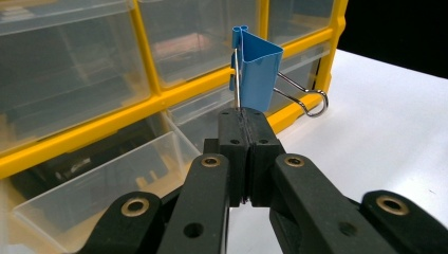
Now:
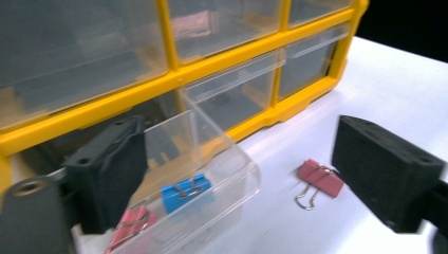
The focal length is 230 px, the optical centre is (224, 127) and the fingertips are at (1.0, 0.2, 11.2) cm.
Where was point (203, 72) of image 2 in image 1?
[185, 95]
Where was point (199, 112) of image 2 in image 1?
[180, 134]
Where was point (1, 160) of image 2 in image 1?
out of view
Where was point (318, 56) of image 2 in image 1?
[304, 72]
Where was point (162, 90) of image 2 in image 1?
[145, 114]
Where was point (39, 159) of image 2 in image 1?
[30, 181]
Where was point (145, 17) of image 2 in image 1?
[130, 43]
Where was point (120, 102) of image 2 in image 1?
[106, 126]
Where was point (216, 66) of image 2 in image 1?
[198, 88]
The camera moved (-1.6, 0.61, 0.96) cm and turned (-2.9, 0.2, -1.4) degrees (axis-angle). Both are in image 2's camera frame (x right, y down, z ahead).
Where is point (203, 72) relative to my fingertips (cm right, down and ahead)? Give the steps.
Same point in image 1: (185, 95)
Lens distortion: small
With the camera's turn undone = (185, 95) rotated by (2.9, -0.2, 1.4) degrees = (185, 82)
Parallax in x = 185 - 203 = -18 px
Pixels from centre = 185 - 224 = -39 px
Depth = (focal length * move right - pixels from centre * move ahead) / parallax = (230 * (-1.6) - (-39) * 0.96) / (-18) = (-368 - (-37.44)) / (-18) = -330.56 / (-18) = 18.4 cm
Right of the camera = (x - centre x) * depth / focal length = (203 - 224) * 18.4 / 230 = -1.7 cm
Down from the camera = (y - centre y) * depth / focal length = (72 - 127) * 18.4 / 230 = -4.4 cm
From the fingertips = (right, down, depth) - fingertips = (-1.7, -4.4, 18.4) - (1.0, 0.2, 11.2) = (-2.7, -4.6, 7.2) cm
Is that point where the fingertips would close? no
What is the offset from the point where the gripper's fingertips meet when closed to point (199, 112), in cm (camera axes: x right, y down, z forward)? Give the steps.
Same point in image 1: (180, 134)
Lens distortion: small
With the camera's turn undone = (180, 134) rotated by (2.9, -0.2, 1.4) degrees = (179, 121)
Parallax in x = 179 - 199 = -20 px
Pixels from centre = 179 - 224 = -45 px
Depth = (focal length * move right - pixels from centre * move ahead) / parallax = (230 * (-1.6) - (-45) * 0.96) / (-20) = (-368 - (-43.2)) / (-20) = -324.8 / (-20) = 16.2 cm
Right of the camera = (x - centre x) * depth / focal length = (199 - 224) * 16.2 / 230 = -1.8 cm
Down from the camera = (y - centre y) * depth / focal length = (112 - 127) * 16.2 / 230 = -1.1 cm
From the fingertips = (right, down, depth) - fingertips = (-1.8, -1.1, 16.2) - (1.0, 0.2, 11.2) = (-2.8, -1.3, 5.0) cm
Is that point where the fingertips would close? no
